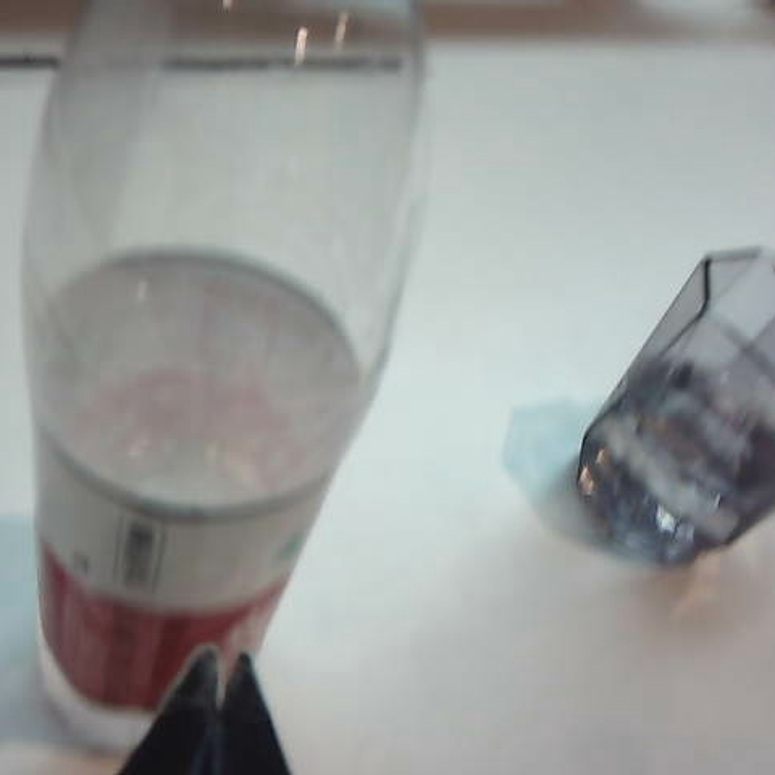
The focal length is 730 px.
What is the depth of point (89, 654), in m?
0.17
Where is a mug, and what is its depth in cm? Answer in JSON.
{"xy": [701, 418], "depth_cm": 25.5}
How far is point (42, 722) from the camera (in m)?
0.21
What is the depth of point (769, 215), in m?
0.54
